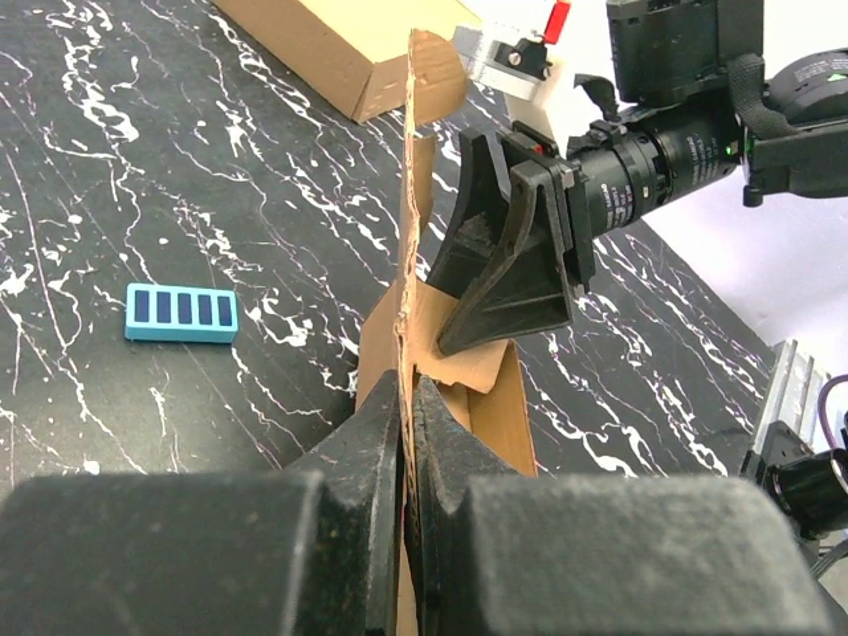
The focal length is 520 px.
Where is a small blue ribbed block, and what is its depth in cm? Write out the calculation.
Location: (163, 312)
Edges: (180, 340), (183, 287)
Apparent size = sqrt((183 - 180)^2 + (340 - 287)^2) = 53 px
Real size: about 3.1 cm
Distance from the camera = focal length * real size / apparent size = 520 * 3.1 / 53 = 30.4 cm
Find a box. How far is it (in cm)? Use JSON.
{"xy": [346, 47], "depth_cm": 45.3}
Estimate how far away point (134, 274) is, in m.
0.304
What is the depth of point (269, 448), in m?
0.284
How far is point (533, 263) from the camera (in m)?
0.291
